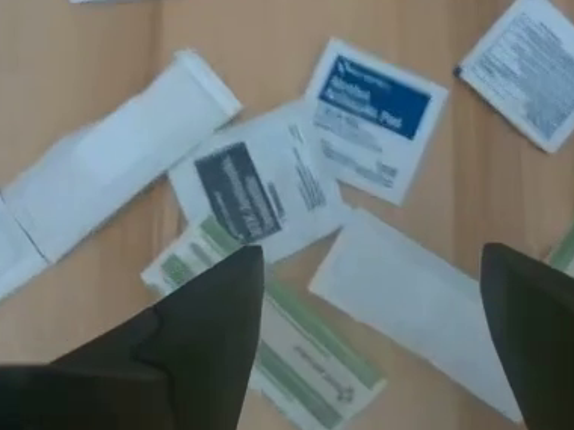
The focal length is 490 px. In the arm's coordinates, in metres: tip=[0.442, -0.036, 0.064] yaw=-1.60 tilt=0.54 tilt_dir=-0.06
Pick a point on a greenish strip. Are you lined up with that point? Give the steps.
Greenish strip: at (295, 311)
Where the gripper would land: (355, 266)
Error right in the image ≈ -0.022 m
Error up in the image ≈ -0.016 m
Image right, in the arm's axes = (cos(yaw), sin(yaw)) = (cos(-1.60), sin(-1.60)) = (-0.029, -1.000)
Image up, in the arm's axes = (-sin(yaw), cos(yaw)) = (1.000, -0.029)
Move = error right × image right + error up × image up = -0.022 × (-0.029, -1.000) + (-0.016) × (1.000, -0.029) = (-0.015, 0.022) m
Goal = tip + move = (0.442, -0.036) + (-0.015, 0.022) = (0.427, -0.014) m
Distance to move = √((-0.015)² + 0.022²) = 0.027 m
Lined up (within 0.02 m)? 0.027 ≥ 0.02, so no
